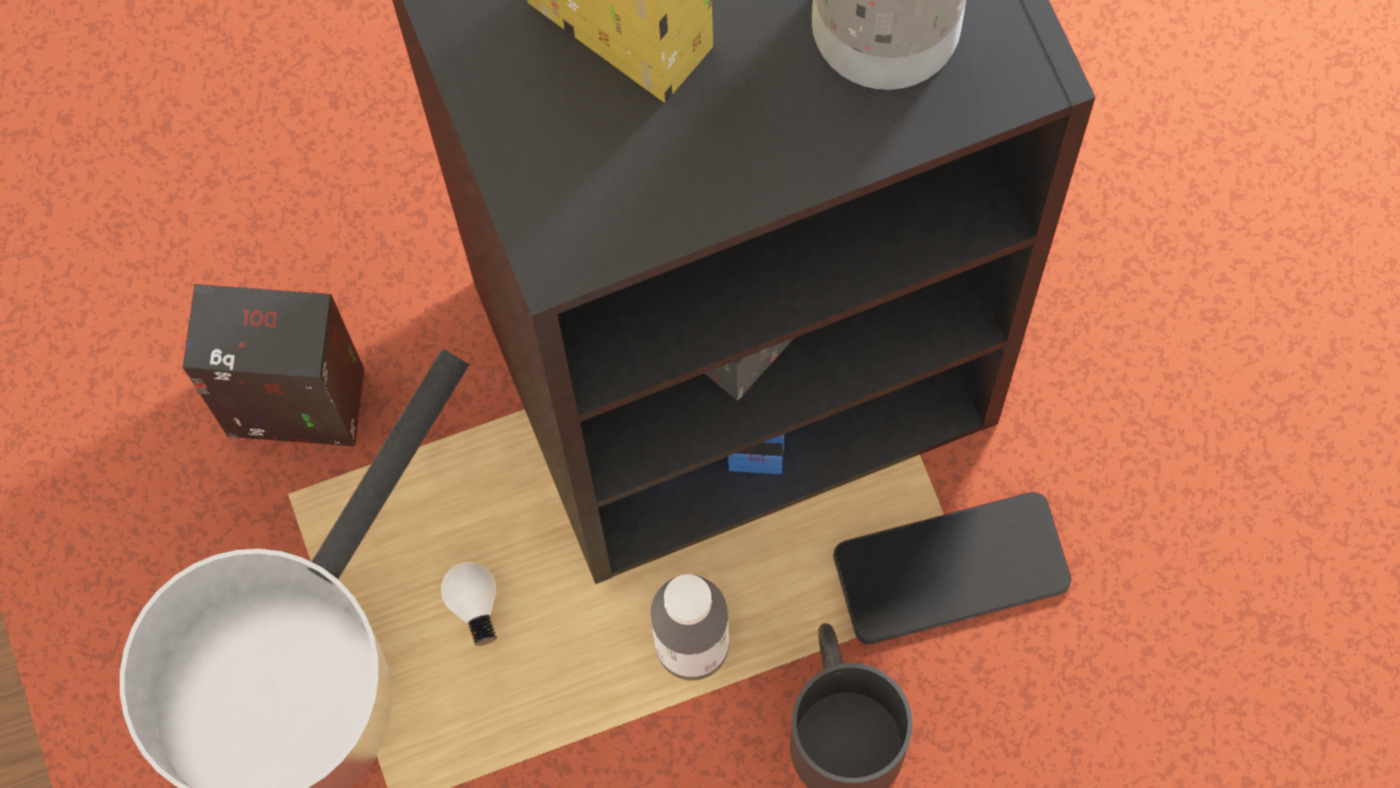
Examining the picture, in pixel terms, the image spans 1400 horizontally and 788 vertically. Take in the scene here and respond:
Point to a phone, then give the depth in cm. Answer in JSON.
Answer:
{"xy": [951, 568], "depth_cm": 197.3}

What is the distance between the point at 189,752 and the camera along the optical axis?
6.396ft

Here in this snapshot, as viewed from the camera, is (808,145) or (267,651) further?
(267,651)

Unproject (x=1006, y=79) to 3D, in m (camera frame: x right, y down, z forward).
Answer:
(0.155, -0.159, 1.442)

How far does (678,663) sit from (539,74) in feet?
1.901

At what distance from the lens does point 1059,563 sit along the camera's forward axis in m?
1.972

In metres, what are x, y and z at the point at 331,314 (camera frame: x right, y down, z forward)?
(-0.242, -0.052, 1.877)

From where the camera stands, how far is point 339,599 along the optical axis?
1.944 m

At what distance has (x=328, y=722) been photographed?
195.4 centimetres

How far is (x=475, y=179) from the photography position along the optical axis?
4.705 feet

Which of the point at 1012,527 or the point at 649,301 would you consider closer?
the point at 649,301

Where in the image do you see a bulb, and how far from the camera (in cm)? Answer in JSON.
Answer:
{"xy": [471, 598], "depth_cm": 194.6}

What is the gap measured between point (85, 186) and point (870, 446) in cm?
60.1

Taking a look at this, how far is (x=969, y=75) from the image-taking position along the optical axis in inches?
56.81

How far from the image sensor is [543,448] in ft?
6.399

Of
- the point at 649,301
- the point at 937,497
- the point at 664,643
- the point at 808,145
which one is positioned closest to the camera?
the point at 808,145

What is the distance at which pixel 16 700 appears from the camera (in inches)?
102.71

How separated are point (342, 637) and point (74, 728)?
0.634 ft

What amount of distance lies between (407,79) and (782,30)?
694mm
